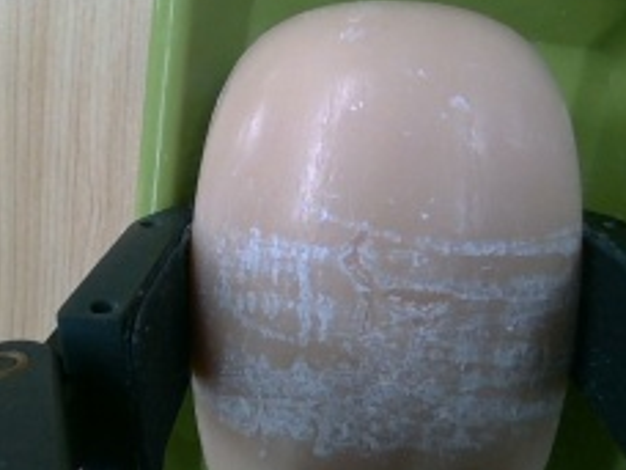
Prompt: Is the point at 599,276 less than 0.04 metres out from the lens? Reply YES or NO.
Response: NO

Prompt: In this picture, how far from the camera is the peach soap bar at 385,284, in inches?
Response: 2.7 inches

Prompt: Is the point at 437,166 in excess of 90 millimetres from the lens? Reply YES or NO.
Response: NO

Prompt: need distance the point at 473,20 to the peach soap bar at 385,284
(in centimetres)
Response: 3.5 centimetres

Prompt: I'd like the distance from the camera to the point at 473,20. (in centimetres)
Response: 7.4 centimetres

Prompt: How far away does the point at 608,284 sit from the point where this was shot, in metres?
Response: 0.076 metres

